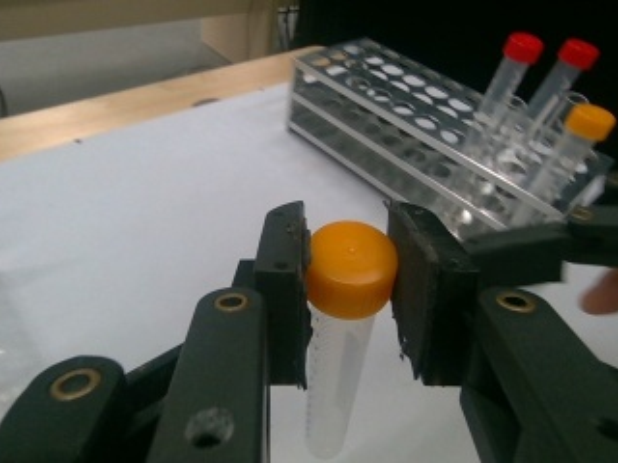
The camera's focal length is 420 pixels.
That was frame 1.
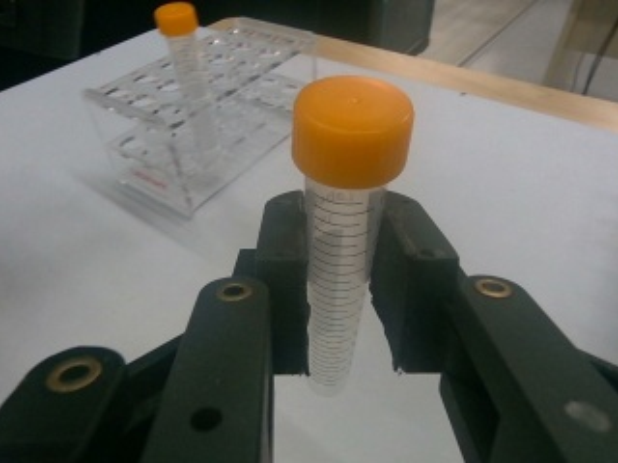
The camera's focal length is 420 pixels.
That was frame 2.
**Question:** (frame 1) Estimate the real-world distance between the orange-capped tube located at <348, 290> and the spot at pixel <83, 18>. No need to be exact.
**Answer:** ~156 centimetres.

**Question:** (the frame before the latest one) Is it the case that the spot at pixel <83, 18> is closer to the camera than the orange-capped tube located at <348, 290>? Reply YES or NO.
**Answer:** NO.

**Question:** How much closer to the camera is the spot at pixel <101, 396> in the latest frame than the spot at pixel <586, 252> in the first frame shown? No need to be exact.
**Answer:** 9 centimetres.

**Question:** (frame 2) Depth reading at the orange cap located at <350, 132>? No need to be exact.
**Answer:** ~6 centimetres.

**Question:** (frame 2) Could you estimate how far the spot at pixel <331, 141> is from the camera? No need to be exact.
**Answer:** ~6 centimetres.

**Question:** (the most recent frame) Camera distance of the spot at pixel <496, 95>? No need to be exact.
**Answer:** ~43 centimetres.

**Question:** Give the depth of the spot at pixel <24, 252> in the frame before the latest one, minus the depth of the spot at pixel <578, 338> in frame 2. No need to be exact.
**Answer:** 5 centimetres.

